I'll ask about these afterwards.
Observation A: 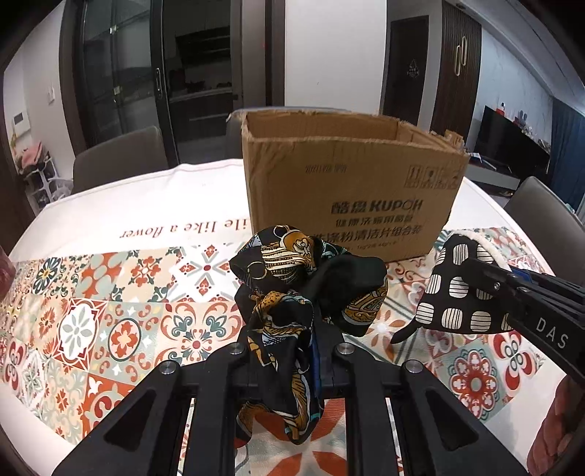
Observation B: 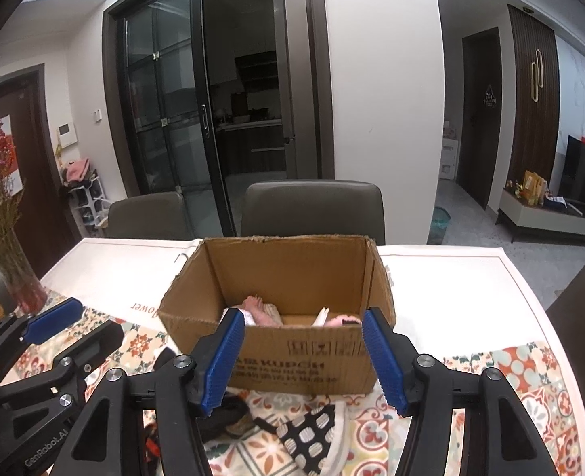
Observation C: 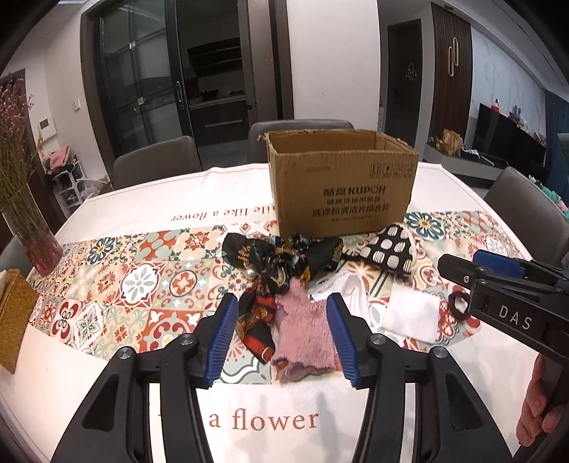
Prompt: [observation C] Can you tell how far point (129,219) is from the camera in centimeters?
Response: Roughly 47.1 cm

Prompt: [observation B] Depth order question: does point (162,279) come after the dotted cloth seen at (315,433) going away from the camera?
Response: Yes

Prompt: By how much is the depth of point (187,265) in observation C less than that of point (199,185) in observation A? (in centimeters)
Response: 6.8 cm

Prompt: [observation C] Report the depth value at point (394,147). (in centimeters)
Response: Roughly 33.7 cm

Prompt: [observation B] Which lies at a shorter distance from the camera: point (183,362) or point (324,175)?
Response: Point (183,362)

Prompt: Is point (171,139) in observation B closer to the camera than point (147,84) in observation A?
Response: Yes

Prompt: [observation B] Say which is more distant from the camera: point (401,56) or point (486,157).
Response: Point (486,157)

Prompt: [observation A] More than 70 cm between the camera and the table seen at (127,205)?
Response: No

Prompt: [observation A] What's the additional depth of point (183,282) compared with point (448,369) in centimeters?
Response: Roughly 8.1 cm

